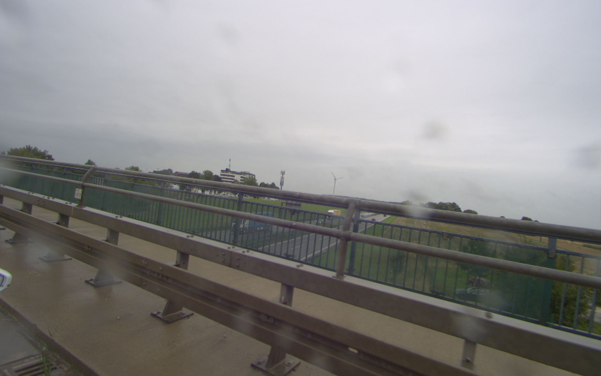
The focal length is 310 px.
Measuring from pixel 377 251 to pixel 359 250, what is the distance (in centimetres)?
31

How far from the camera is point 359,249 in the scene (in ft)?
16.1

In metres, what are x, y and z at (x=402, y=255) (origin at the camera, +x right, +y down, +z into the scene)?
(1.49, 0.85, 4.59)

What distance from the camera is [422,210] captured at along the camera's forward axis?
2151mm

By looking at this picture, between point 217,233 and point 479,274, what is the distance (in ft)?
15.5

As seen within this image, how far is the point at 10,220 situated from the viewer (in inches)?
190

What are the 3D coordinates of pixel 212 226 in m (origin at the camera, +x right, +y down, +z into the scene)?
(-1.90, 0.61, 6.53)

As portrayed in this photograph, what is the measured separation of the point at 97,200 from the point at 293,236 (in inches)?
262

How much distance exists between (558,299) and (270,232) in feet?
39.3

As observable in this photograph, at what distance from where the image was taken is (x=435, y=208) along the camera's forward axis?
2.12 m

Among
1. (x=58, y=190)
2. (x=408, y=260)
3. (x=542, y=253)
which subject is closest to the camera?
(x=408, y=260)

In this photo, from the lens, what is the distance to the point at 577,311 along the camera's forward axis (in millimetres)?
12223

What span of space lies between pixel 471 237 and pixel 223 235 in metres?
43.6

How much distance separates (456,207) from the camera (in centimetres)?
201

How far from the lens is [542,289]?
12.0ft

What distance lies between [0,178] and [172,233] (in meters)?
11.2

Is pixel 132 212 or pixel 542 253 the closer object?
pixel 132 212

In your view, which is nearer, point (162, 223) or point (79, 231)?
point (79, 231)

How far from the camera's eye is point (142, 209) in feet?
25.7

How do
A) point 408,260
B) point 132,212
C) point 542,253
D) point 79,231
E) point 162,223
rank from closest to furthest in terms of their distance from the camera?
point 408,260 < point 79,231 < point 162,223 < point 132,212 < point 542,253

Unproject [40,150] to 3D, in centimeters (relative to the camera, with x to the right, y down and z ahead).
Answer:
(-6671, -1131, 7873)

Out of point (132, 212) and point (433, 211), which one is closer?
point (433, 211)

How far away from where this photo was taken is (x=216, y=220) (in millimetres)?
6505
